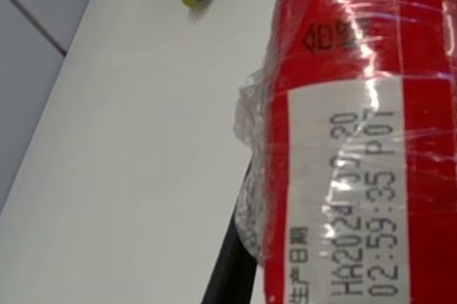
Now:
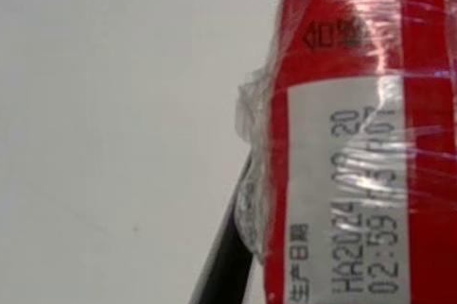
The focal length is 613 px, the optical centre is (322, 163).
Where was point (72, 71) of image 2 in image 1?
[208, 183]
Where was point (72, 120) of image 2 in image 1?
[210, 210]
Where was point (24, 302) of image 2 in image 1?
out of view
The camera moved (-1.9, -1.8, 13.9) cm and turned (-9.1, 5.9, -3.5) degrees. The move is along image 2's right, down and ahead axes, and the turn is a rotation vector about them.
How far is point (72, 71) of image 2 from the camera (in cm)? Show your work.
Same point in image 1: (208, 183)
Lens distortion: small
With the camera's turn undone = (208, 183) rotated by (9.1, -5.9, 3.5) degrees = (142, 75)
Disparity in x = 142 - 72 = 70 px
Pixels from centre = 142 - 322 = -180 px
Depth = (focal length · move right - pixels from centre · move ahead) / disparity = (613 · (-1.9) - (-180) · 13.9) / 70 = (-1164.7 - (-2502)) / 70 = 1337.3 / 70 = 19.1 cm
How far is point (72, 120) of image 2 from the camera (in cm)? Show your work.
Same point in image 1: (210, 210)
Lens distortion: small
With the camera's turn undone = (210, 210) rotated by (9.1, -5.9, 3.5) degrees = (143, 103)
Disparity in x = 143 - 72 = 71 px
Pixels from centre = 143 - 322 = -179 px
Depth = (focal length · move right - pixels from centre · move ahead) / disparity = (613 · (-1.9) - (-179) · 13.9) / 71 = (-1164.7 - (-2488.1)) / 71 = 1323.4 / 71 = 18.6 cm
